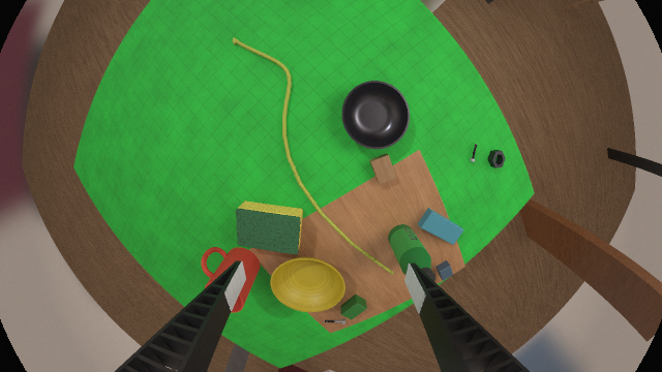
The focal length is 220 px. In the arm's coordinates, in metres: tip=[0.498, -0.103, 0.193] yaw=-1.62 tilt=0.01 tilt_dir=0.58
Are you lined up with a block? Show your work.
Block: pixel (383, 168)
Where the gripper would land: (328, 177)
Offset right in the image ≈ 0.087 m
Offset up in the image ≈ 0.020 m
Image right, in the arm's axes = (cos(yaw), sin(yaw)) = (cos(-1.62), sin(-1.62)) = (-0.049, -0.999)
Image up, in the arm's axes = (-sin(yaw), cos(yaw)) = (0.999, -0.049)
Move = offset right × image right + offset up × image up = 0.087 × (-0.049, -0.999) + 0.020 × (0.999, -0.049) = (0.016, -0.088) m
New position = tip + move = (0.498, -0.103) + (0.016, -0.088) = (0.514, -0.191) m
Length of the move = √(0.016² + (-0.088)²) = 0.089 m
Lined up (within 0.02 m)? 0.089 ≥ 0.02, so no
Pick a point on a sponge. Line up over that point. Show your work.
Sponge: pixel (269, 226)
Where the gripper would land: (328, 177)
Offset right in the image ≈ -0.094 m
Offset up in the image ≈ -0.073 m
Image right, in the arm's axes = (cos(yaw), sin(yaw)) = (cos(-1.62), sin(-1.62)) = (-0.049, -0.999)
Image up, in the arm's axes = (-sin(yaw), cos(yaw)) = (0.999, -0.049)
Move = offset right × image right + offset up × image up = -0.094 × (-0.049, -0.999) + (-0.073) × (0.999, -0.049) = (-0.068, 0.097) m
New position = tip + move = (0.498, -0.103) + (-0.068, 0.097) = (0.430, -0.006) m
Length of the move = √((-0.068)² + 0.097²) = 0.118 m
Already lined up (within 0.02 m)? 0.118 ≥ 0.02, so no
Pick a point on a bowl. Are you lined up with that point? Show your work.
Bowl: pixel (375, 115)
Where the gripper would land: (328, 177)
Offset right in the image ≈ 0.074 m
Offset up in the image ≈ 0.104 m
Image right, in the arm's axes = (cos(yaw), sin(yaw)) = (cos(-1.62), sin(-1.62)) = (-0.049, -0.999)
Image up, in the arm's axes = (-sin(yaw), cos(yaw)) = (0.999, -0.049)
Move = offset right × image right + offset up × image up = 0.074 × (-0.049, -0.999) + 0.104 × (0.999, -0.049) = (0.100, -0.079) m
New position = tip + move = (0.498, -0.103) + (0.100, -0.079) = (0.598, -0.182) m
Length of the move = √(0.100² + (-0.079)²) = 0.127 m
Lined up (within 0.02 m)? 0.127 ≥ 0.02, so no
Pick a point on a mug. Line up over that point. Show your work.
Mug: pixel (249, 269)
Where the gripper would land: (328, 177)
Offset right in the image ≈ -0.140 m
Offset up in the image ≈ -0.162 m
Image right, in the arm's axes = (cos(yaw), sin(yaw)) = (cos(-1.62), sin(-1.62)) = (-0.049, -0.999)
Image up, in the arm's axes = (-sin(yaw), cos(yaw)) = (0.999, -0.049)
Move = offset right × image right + offset up × image up = -0.140 × (-0.049, -0.999) + (-0.162) × (0.999, -0.049) = (-0.155, 0.148) m
New position = tip + move = (0.498, -0.103) + (-0.155, 0.148) = (0.343, 0.045) m
Length of the move = √((-0.155)² + 0.148²) = 0.214 m
Already lined up (within 0.02 m)? 0.214 ≥ 0.02, so no
